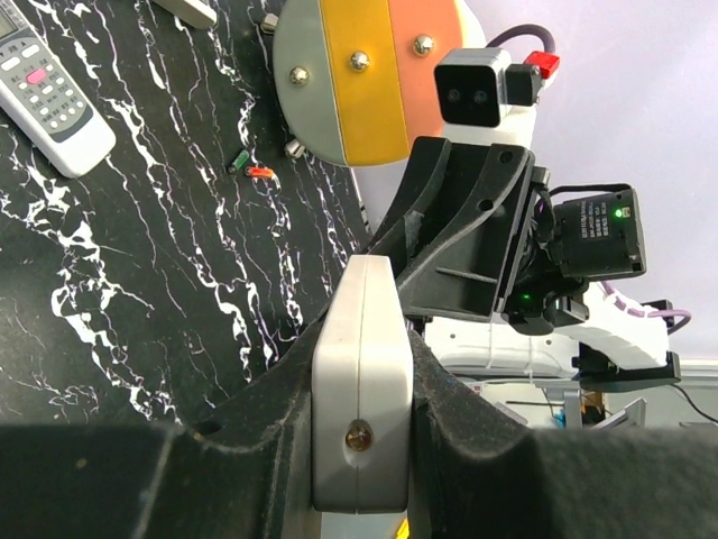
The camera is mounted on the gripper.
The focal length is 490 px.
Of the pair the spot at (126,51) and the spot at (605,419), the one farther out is the spot at (605,419).
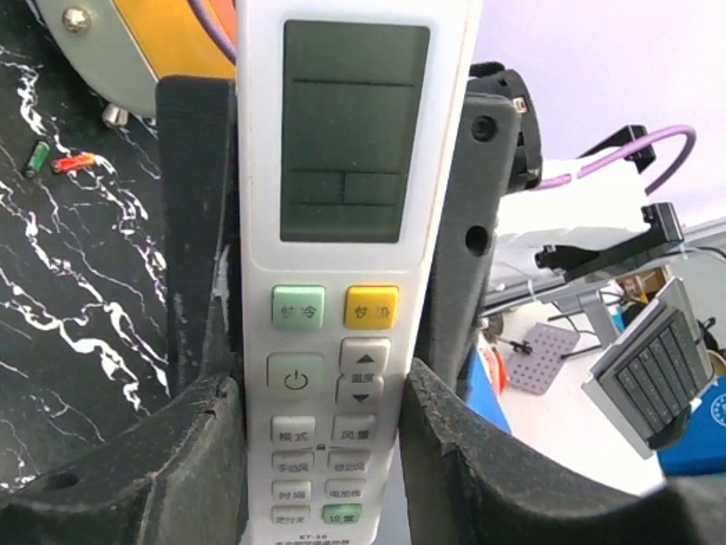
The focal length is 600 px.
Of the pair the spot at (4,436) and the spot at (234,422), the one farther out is the spot at (4,436).
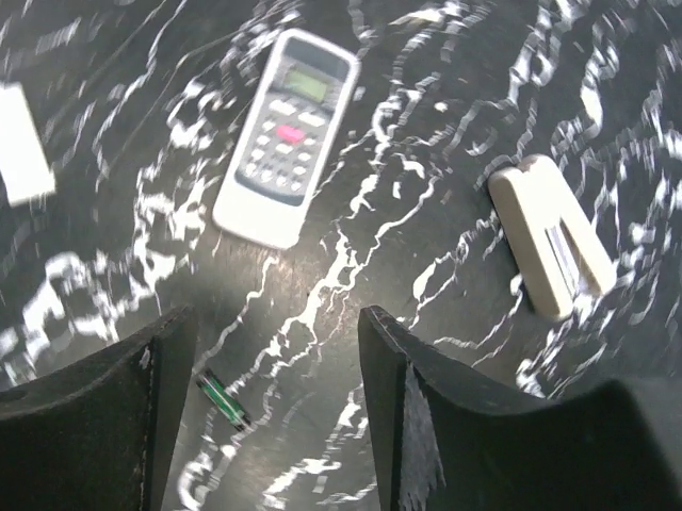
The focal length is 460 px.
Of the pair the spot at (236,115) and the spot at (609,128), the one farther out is the spot at (609,128).
